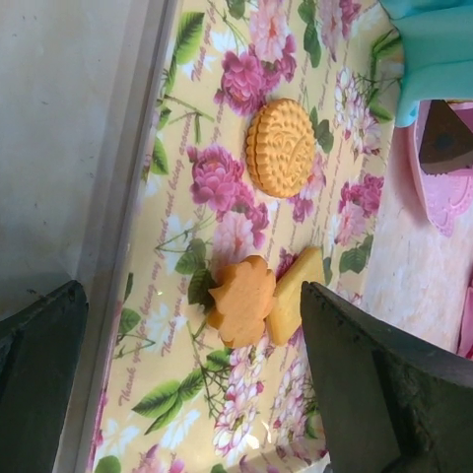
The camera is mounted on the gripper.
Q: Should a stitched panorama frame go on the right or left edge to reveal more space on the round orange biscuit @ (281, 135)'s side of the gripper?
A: Right
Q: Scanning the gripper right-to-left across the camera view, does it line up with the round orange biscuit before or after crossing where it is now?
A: Before
